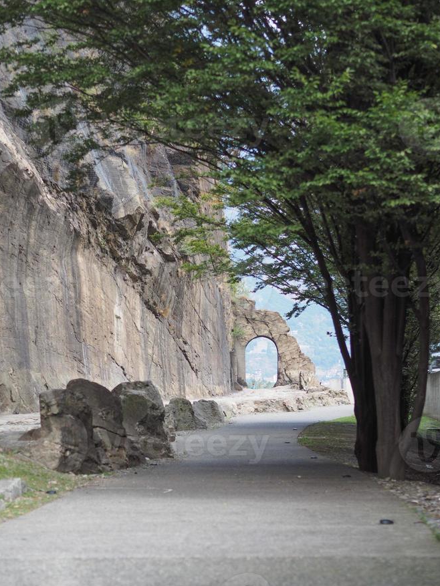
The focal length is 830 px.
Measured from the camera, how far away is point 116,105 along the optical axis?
41.2 feet

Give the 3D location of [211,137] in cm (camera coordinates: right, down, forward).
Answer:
(-12, -222, 1186)

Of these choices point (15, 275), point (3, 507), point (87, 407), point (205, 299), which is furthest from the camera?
point (205, 299)

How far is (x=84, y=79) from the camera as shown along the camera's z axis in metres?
11.8

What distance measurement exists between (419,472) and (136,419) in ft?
18.0

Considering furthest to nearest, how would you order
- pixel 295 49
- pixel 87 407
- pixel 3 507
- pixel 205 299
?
pixel 205 299 → pixel 87 407 → pixel 295 49 → pixel 3 507

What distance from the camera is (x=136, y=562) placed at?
18.3ft

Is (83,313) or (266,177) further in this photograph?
(83,313)

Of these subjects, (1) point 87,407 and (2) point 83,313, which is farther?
(2) point 83,313

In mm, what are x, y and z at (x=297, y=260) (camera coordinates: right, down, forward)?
(1659, -704, 17878)

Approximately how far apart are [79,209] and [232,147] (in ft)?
57.5

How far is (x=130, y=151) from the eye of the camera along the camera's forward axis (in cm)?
3819

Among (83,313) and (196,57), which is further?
(83,313)

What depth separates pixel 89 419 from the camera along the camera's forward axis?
12.2 meters

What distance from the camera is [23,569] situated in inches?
208

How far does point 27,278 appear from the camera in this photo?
24.5 meters

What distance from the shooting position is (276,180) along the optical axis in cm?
1052

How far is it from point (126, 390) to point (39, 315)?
32.3 feet

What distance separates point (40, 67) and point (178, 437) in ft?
35.3

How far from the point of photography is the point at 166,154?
4174cm

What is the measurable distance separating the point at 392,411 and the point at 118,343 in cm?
2059

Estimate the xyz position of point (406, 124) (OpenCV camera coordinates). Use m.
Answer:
(2.10, -1.90, 9.39)

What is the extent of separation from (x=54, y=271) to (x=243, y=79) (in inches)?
675
